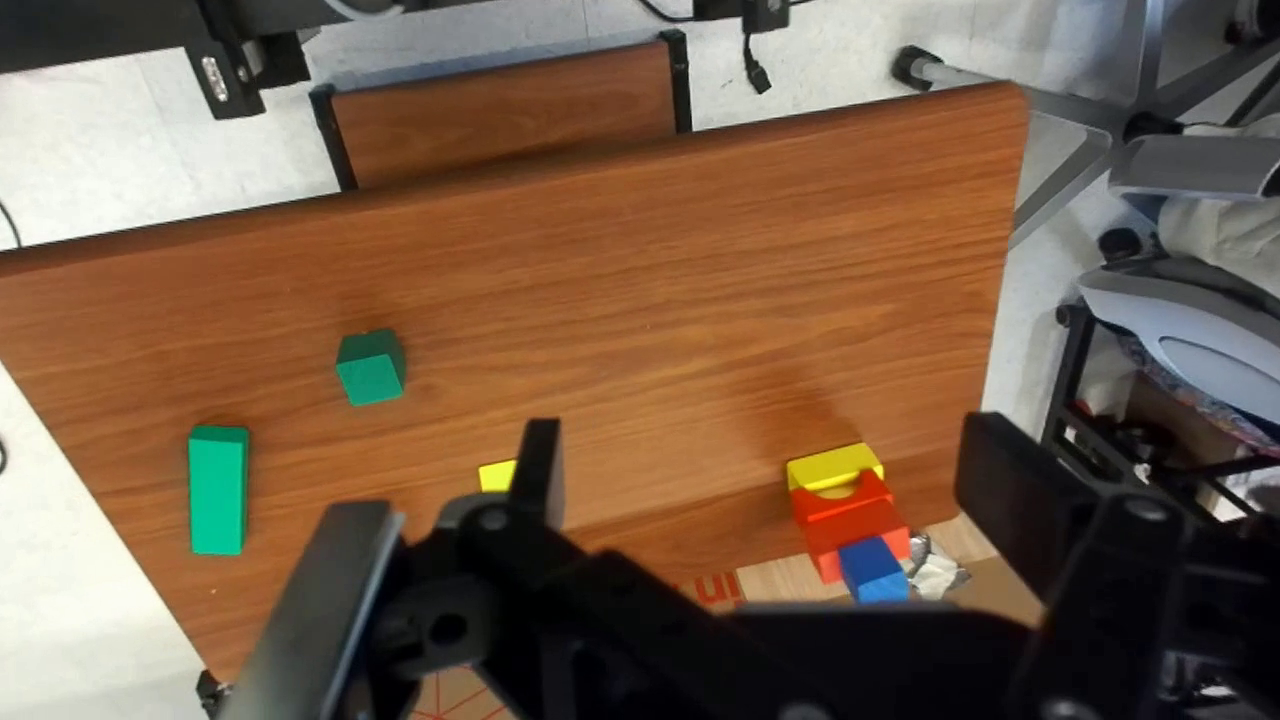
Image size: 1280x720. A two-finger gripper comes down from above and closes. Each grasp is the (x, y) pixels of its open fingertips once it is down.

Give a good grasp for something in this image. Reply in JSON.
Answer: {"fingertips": [[177, 481], [268, 487]]}

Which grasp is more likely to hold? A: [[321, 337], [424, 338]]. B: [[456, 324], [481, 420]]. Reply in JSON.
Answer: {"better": "A", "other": "misses"}

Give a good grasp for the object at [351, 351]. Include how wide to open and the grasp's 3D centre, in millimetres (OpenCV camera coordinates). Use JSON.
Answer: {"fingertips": [[362, 298], [391, 401]], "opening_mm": 71, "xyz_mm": [-152, -6, 422]}

